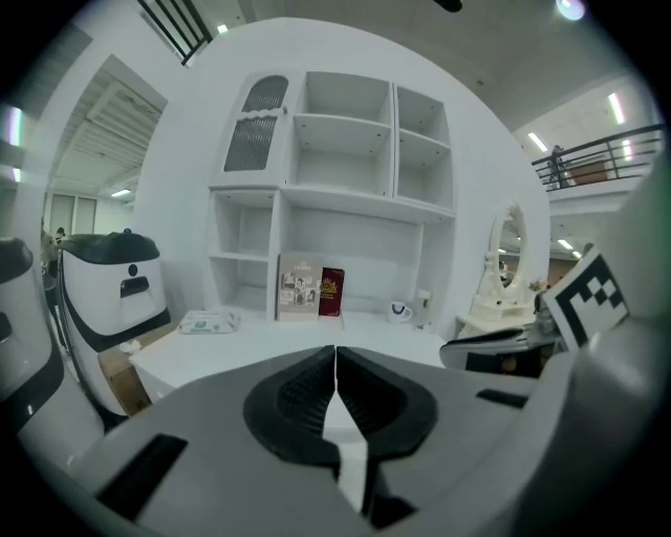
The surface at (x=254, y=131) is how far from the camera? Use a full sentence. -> Looking through the camera, the surface at (x=254, y=131) is about 17.4 in away.
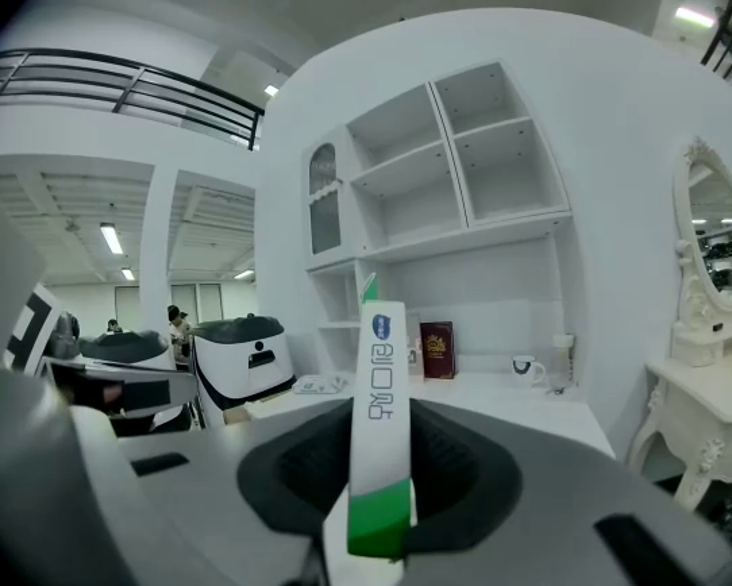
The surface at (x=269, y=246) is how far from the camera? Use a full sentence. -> Looking through the camera, the surface at (x=269, y=246) is about 63.4 in away.
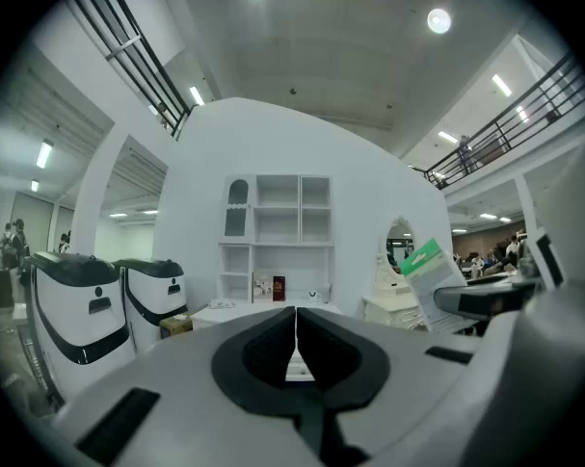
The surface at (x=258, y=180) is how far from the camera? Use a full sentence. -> Looking through the camera, the surface at (x=258, y=180) is about 51.5 in away.
